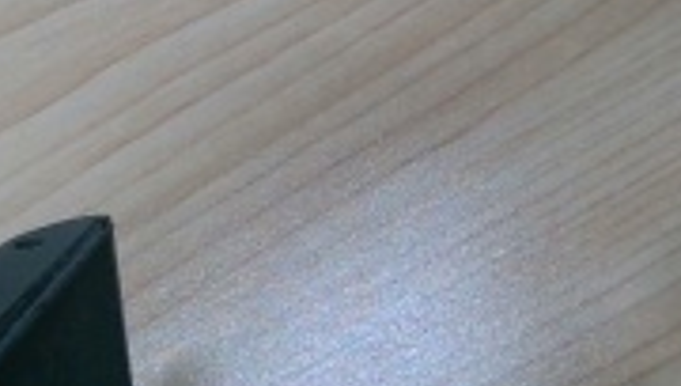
| distance to point (141, 28) minus distance to point (331, 232) | 23 mm |
| depth to point (486, 24) | 143 mm |
| point (331, 232) to point (198, 20) dist | 48 mm |
| camera depth of point (523, 297) | 116 mm |
| range to point (198, 20) | 147 mm |
| point (160, 213) distance from lens | 127 mm |
